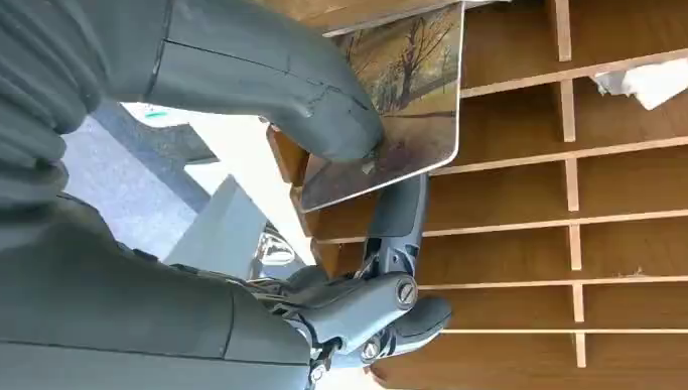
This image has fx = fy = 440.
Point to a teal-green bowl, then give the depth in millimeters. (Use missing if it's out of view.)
missing

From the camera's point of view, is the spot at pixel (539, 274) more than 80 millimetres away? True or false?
true

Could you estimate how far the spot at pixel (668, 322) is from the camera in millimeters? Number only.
153

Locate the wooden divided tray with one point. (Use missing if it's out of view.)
(641, 241)

